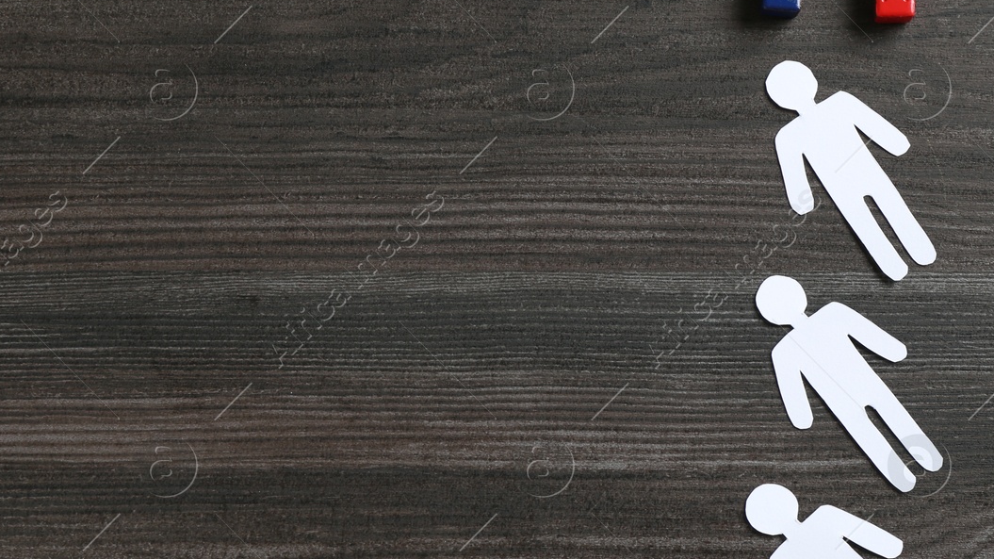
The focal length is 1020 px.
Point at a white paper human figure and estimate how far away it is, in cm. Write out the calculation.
Position in the image: (844, 164)
Edge pixels: (775, 64), (920, 264)
Span in the image = √((920 - 775)² + (264 - 64)²) = 247 px
Real span ≈ 10.0 cm
Distance = focal length × real span / span in the image = 1020 × 10.0 / 247 = 41.3 cm
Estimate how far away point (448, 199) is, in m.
0.418
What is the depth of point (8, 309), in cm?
41.8
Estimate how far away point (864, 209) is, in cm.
41.2
